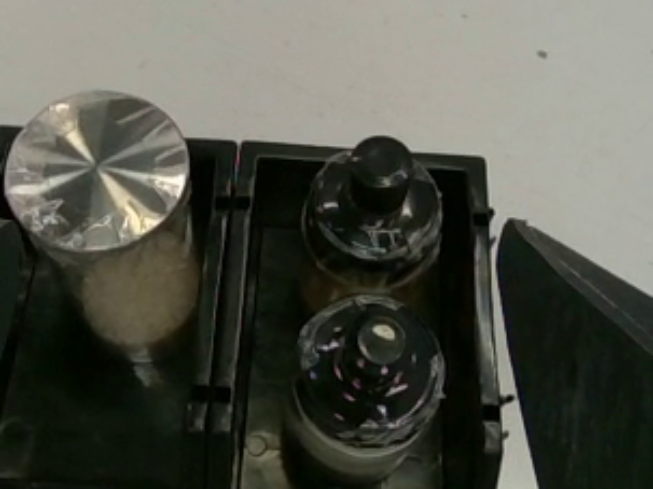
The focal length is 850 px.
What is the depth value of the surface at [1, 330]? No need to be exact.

0.14 metres

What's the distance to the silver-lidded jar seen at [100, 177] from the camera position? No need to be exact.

0.31 metres

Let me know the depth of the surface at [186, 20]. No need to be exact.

0.53 metres

